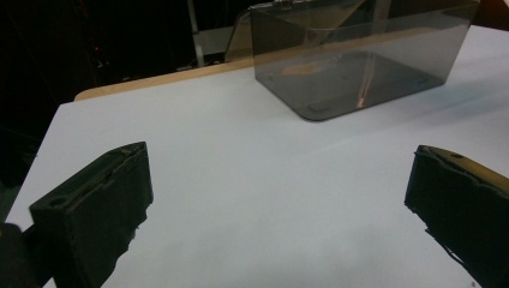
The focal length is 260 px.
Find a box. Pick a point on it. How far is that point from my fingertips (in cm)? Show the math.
Where the fingertips would meet: at (276, 161), depth ≈ 11.4 cm
Box: at (348, 54), depth ≈ 25.7 cm
Ahead = object depth - fingertip depth = 25.7 - 11.4 = 14.3 cm
Right of the fingertips ≈ 8.4 cm
Down from the fingertips ≈ -9.6 cm
Distance = √(ahead² + right² + down²) = √(14.3² + 8.4² + (-9.6)²) = 19.2 cm
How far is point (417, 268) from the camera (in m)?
0.157
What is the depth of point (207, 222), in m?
0.193
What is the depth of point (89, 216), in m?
0.063
